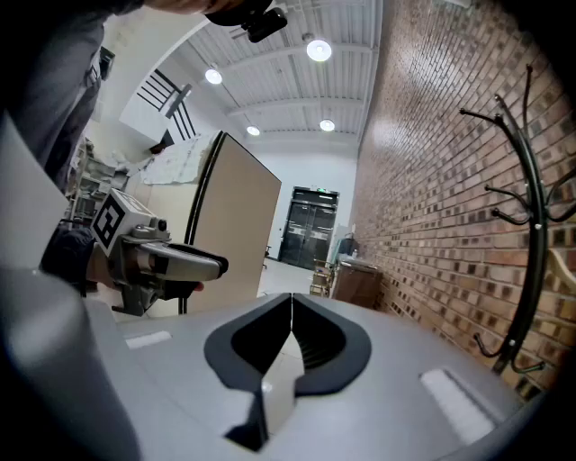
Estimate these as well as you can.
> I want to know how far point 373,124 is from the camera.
252 centimetres
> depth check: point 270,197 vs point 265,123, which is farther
Point 265,123
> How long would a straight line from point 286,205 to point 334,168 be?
225 centimetres
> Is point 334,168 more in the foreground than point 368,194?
No
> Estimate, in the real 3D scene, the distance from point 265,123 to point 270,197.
477 centimetres
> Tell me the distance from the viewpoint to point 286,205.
505 centimetres
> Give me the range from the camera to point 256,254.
140 centimetres
